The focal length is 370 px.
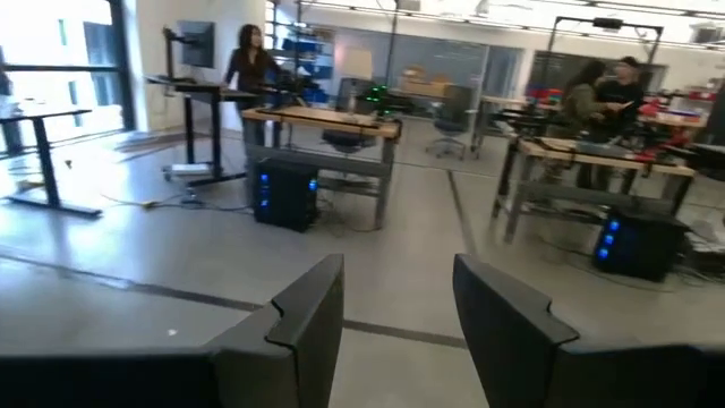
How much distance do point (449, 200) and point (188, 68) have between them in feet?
9.435

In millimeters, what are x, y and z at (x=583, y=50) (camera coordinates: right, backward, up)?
(2130, -3631, 1541)

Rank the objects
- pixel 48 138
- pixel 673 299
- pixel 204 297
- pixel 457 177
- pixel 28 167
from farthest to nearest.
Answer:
pixel 457 177 > pixel 28 167 > pixel 48 138 > pixel 673 299 > pixel 204 297

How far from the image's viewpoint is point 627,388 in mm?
45

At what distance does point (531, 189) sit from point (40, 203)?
13.253ft

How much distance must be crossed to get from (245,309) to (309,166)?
139.5 cm

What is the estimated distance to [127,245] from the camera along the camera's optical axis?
2.510 m

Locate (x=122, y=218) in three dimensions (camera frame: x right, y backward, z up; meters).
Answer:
(-1.950, -2.875, -0.103)

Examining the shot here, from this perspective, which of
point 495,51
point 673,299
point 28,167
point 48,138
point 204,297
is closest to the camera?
point 204,297

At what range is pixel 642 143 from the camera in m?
3.154

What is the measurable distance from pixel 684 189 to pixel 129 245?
4261mm

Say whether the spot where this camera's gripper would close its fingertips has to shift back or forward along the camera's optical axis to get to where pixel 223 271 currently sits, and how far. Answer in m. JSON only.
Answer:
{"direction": "forward", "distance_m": 2.256}

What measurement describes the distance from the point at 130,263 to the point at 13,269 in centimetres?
60.6

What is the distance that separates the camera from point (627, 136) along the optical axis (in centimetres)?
317.8

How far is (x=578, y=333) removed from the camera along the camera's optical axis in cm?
6.2

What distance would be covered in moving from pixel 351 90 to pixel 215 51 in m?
1.209

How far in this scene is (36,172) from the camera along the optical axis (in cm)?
332.5

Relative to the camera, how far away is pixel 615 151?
9.988 feet

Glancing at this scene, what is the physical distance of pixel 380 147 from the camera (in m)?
3.526

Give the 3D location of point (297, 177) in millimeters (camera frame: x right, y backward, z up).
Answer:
(-584, -2960, 223)

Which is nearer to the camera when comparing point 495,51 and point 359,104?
point 359,104

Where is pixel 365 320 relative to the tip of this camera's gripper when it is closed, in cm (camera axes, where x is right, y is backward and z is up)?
(-3.7, -194.7, -62.5)

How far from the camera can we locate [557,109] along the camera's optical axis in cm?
340.0

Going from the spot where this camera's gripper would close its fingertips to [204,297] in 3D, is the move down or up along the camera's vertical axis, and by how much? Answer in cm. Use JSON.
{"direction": "down", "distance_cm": 51.2}

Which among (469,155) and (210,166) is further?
(469,155)

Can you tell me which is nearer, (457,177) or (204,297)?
(204,297)

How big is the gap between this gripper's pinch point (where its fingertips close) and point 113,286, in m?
2.527
